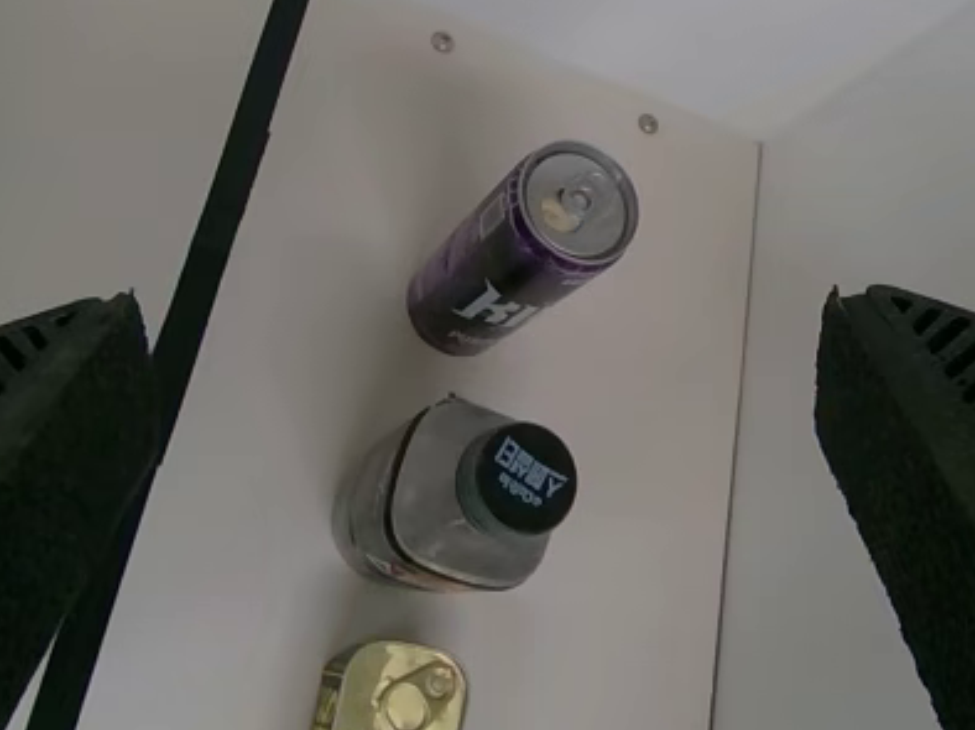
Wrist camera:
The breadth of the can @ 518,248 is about 0.05 m.
